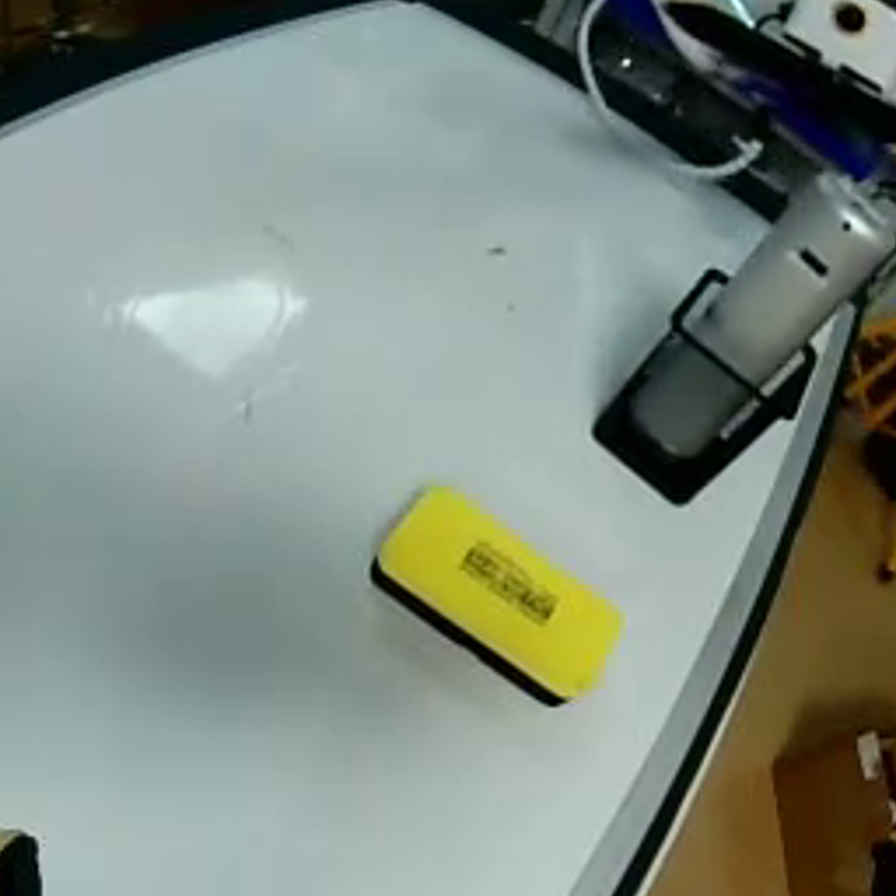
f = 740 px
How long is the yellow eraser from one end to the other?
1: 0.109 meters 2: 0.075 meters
1
